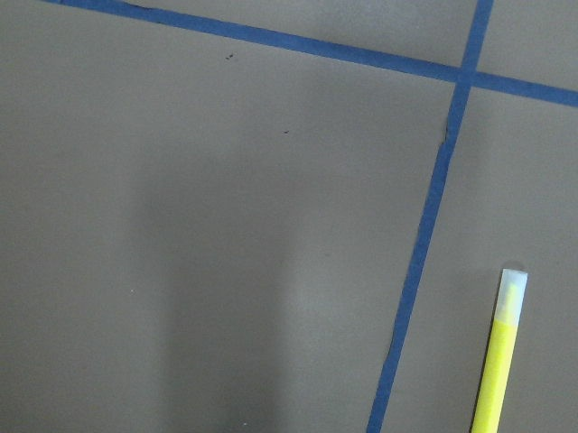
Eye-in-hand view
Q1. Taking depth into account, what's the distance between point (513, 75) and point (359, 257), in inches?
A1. Approx. 5.9 in

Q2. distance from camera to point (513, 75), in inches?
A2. Approx. 10.2 in

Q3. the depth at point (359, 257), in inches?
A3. Approx. 11.0 in

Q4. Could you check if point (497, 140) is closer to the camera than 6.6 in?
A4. No

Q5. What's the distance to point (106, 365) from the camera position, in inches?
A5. Approx. 11.9 in

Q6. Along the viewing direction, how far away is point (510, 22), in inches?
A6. Approx. 10.1 in

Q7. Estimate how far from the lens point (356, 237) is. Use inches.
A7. Approx. 11.0 in

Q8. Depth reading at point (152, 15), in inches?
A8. Approx. 10.7 in

